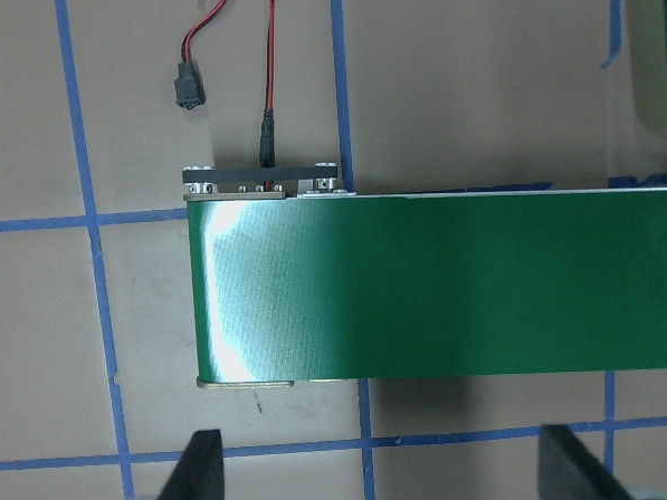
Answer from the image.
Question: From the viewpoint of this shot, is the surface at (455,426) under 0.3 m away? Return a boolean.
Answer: false

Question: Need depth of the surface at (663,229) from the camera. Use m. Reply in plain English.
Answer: Depth: 0.406 m.

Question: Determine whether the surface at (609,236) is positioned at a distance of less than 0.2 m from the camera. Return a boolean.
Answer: false

